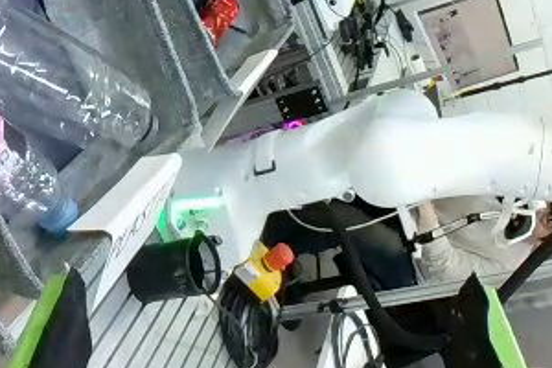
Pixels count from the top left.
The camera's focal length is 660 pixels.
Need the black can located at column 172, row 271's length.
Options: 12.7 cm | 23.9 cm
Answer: 12.7 cm
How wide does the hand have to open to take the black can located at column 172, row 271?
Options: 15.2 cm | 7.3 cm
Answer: 7.3 cm
